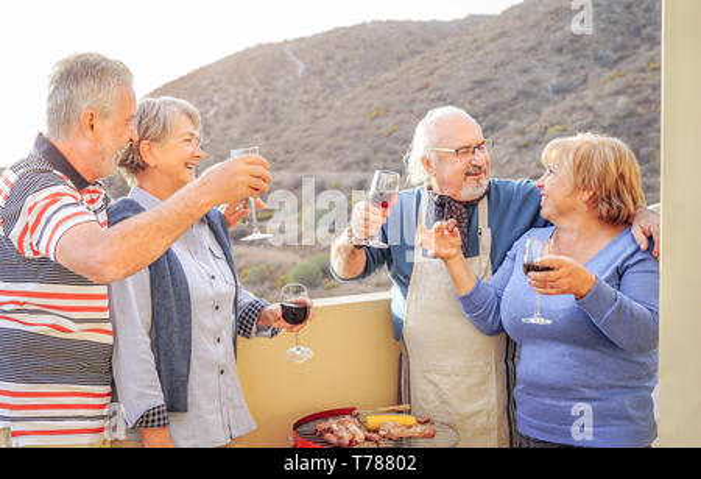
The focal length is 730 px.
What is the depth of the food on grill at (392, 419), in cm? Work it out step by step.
Endpoints: (365, 422), (416, 421)
Physical span ≈ 19.0 cm
Span in pixels = √((416 − 365)² + (422 − 421)²) = 51 px
Distance = focal length × physical span / span in pixels = 730 × 19.0 / 51 = 272.0 cm
